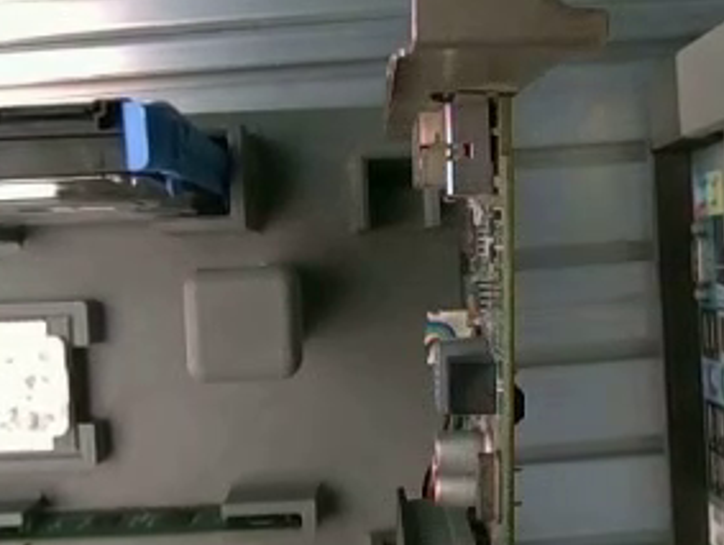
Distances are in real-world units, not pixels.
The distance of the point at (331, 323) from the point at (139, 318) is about 7.6 cm.
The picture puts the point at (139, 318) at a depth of 40.3 cm.
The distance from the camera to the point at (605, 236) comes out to 40.3 cm.
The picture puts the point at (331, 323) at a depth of 40.2 cm.
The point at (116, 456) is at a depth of 40.4 cm.
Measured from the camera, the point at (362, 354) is 40.2 cm away.
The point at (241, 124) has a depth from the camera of 40.1 cm.
